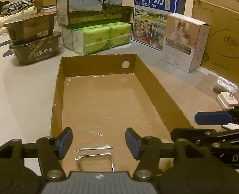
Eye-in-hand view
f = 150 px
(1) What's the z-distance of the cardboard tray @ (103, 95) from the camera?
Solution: From the look of it, the cardboard tray @ (103, 95) is 358 millimeters from the camera.
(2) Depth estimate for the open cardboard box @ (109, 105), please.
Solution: The open cardboard box @ (109, 105) sits 333 millimeters from the camera.
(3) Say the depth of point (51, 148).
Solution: The z-distance from the camera to point (51, 148) is 81 millimeters.
